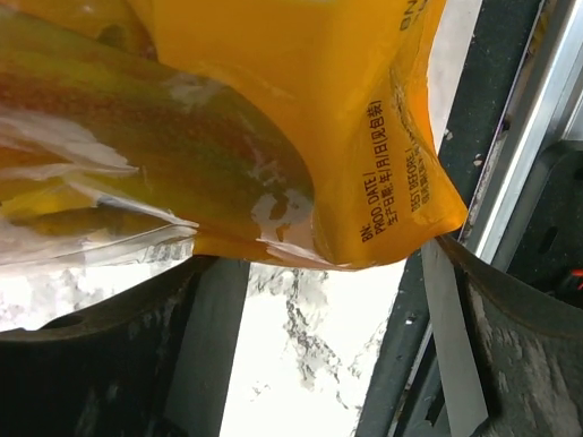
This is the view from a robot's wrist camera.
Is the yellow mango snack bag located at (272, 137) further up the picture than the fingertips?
Yes.
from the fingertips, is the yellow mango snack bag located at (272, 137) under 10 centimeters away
Yes.
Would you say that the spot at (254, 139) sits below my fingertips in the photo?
No.
